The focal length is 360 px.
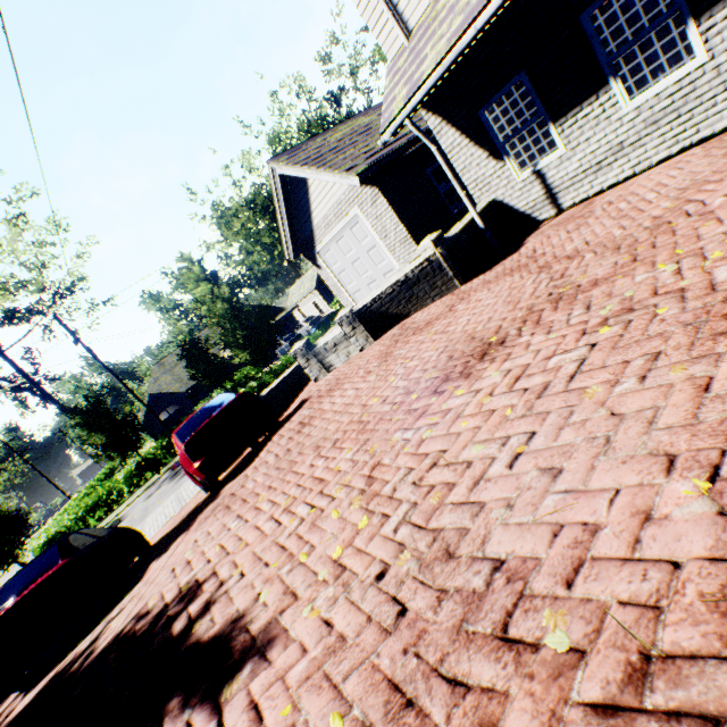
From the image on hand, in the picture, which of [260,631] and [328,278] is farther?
[328,278]

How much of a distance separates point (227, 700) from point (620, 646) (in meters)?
2.30

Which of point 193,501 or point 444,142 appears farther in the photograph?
point 193,501

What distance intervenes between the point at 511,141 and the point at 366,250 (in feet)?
18.0

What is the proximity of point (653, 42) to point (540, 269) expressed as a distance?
388cm

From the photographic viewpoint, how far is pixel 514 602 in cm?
166

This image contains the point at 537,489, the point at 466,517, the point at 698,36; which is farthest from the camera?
the point at 698,36

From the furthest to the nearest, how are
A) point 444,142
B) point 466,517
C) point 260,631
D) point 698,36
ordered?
point 444,142, point 698,36, point 260,631, point 466,517

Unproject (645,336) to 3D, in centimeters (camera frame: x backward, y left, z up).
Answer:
(-264, -205, 19)

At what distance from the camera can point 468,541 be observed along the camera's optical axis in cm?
208

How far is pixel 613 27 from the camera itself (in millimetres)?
5652

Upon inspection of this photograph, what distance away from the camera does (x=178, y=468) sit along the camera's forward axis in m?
22.5

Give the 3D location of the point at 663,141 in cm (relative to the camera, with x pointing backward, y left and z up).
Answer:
(-584, -483, 357)

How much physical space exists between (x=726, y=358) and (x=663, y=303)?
92 cm

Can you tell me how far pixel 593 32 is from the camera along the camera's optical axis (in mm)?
5523

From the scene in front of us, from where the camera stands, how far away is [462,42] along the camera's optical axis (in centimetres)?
546

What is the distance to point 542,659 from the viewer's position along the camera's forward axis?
1.42 m

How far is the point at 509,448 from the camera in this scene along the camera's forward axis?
2.52 meters

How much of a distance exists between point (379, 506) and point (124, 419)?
1087 inches

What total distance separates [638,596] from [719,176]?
205 inches

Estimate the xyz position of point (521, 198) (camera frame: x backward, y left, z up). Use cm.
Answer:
(-780, -340, 355)

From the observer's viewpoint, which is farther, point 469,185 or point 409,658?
point 469,185

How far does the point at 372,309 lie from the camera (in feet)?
24.6
